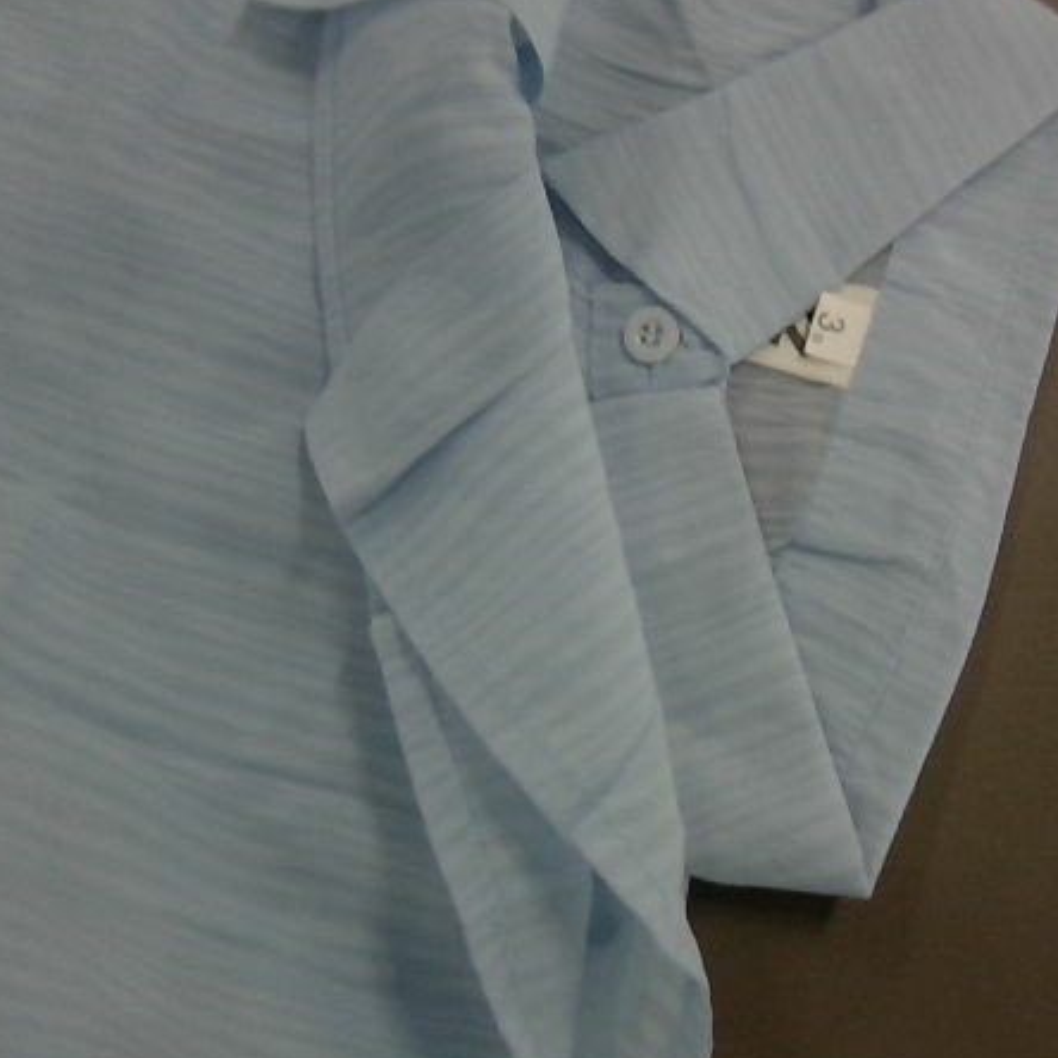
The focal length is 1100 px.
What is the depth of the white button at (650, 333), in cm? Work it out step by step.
Real size ≈ 1.3 cm
Opposite edges: (641, 307), (660, 362)
Size in pixels = √((660 - 641)² + (362 - 307)²) = 58 px
Depth = focal length · real size / size in pixels = 1100 · 1.3 / 58 = 24.7 cm
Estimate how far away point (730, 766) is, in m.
0.219
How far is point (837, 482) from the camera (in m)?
0.235
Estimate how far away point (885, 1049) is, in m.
0.215
